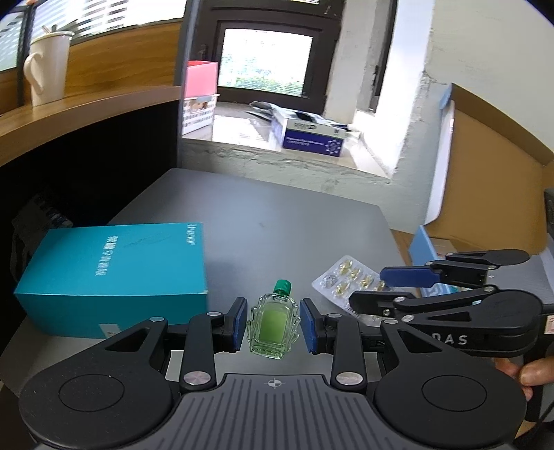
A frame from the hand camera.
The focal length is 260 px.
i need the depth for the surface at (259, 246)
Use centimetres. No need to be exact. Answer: 30
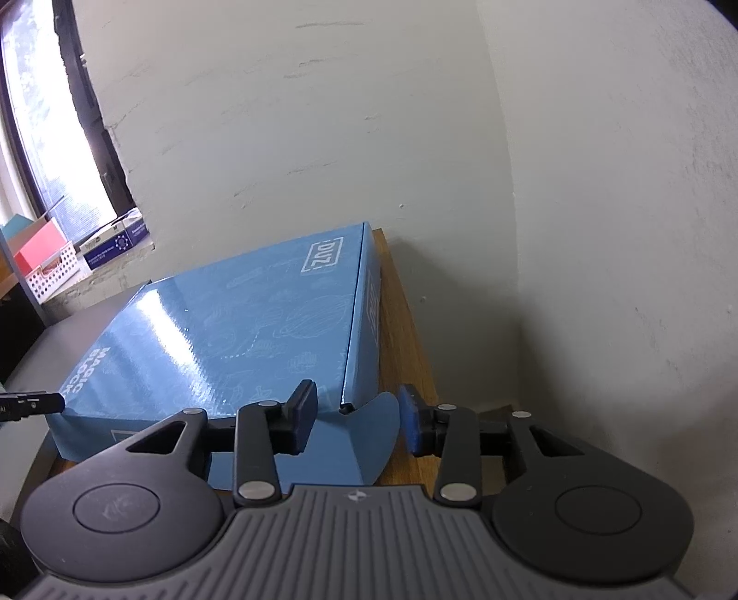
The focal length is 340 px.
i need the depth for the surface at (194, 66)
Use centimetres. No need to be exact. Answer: 35
